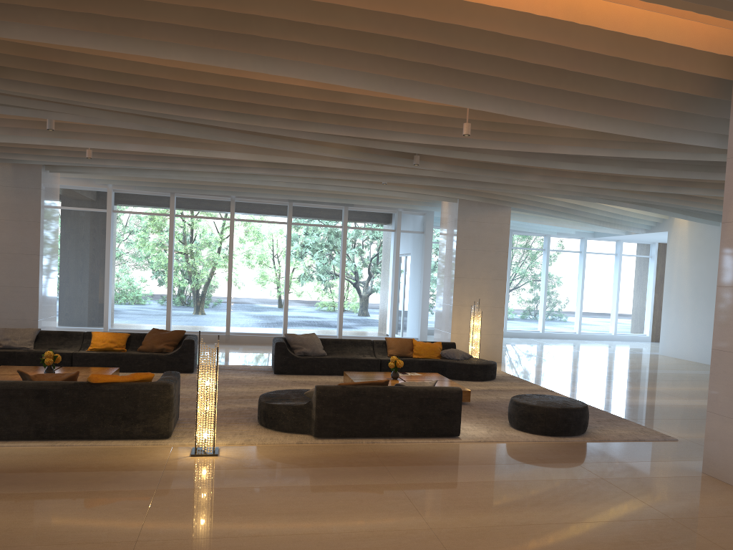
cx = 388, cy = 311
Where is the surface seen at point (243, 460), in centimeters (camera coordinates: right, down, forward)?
(-138, 140, 601)

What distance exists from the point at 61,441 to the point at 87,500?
5.74ft

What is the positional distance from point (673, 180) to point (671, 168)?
1551 mm

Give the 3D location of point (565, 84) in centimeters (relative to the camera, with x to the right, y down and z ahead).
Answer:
(168, -216, 605)

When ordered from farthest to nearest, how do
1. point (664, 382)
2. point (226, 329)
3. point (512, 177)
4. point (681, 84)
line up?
point (226, 329)
point (664, 382)
point (512, 177)
point (681, 84)

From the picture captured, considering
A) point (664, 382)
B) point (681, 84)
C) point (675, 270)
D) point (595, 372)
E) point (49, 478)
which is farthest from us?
point (675, 270)

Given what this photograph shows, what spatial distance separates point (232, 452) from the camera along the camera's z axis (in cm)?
625

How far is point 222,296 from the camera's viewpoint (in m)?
15.5

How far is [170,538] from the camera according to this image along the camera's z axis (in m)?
4.19

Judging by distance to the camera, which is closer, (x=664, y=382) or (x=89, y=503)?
(x=89, y=503)

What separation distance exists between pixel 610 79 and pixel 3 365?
377 inches

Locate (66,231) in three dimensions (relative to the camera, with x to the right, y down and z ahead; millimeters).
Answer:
(-7417, -1844, 14641)

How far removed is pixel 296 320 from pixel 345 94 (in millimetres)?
9287

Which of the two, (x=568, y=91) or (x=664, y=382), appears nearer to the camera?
(x=568, y=91)

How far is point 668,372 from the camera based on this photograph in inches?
557

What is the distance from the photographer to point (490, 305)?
1427 centimetres

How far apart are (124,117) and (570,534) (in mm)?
6720

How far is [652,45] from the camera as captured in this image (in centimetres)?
571

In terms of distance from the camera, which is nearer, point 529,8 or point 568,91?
point 529,8

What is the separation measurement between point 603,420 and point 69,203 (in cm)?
1253

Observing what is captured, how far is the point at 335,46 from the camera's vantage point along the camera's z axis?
207 inches

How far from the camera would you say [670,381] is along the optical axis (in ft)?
42.0

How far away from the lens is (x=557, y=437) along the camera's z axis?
7.47m
